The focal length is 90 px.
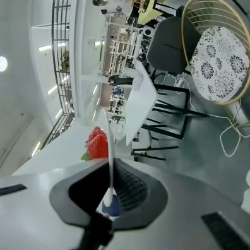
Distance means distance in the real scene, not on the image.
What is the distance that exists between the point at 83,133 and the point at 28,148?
17.701 ft

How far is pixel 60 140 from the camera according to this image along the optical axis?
2299 mm

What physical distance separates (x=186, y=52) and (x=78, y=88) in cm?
419.5

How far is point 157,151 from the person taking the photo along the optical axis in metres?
1.841

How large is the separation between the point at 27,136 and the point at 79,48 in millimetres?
5942

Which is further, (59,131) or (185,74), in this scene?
(59,131)

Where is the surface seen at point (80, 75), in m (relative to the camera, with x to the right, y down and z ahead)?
(-1.748, -1.989, 3.262)

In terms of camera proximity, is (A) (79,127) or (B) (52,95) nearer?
(A) (79,127)

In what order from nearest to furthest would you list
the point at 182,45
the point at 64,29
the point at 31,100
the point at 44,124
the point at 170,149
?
the point at 182,45, the point at 170,149, the point at 64,29, the point at 31,100, the point at 44,124

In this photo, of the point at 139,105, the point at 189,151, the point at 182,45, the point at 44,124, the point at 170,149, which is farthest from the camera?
the point at 44,124

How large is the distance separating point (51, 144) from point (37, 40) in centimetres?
529.2

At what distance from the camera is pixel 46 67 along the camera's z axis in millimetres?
3943

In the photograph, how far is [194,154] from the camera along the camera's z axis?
3.364ft

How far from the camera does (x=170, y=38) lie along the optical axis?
0.471 meters

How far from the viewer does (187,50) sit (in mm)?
540

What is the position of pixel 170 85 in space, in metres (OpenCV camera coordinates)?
(0.888, -0.721, 1.662)

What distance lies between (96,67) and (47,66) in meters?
3.227

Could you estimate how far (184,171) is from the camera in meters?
1.120

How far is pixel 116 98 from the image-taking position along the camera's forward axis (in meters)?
7.296

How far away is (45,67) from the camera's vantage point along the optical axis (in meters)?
3.873

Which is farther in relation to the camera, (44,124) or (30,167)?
(44,124)

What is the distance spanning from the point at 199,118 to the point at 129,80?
158.6 centimetres

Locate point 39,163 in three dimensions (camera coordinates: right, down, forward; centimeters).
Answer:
(-191.2, 97.8, 164.9)
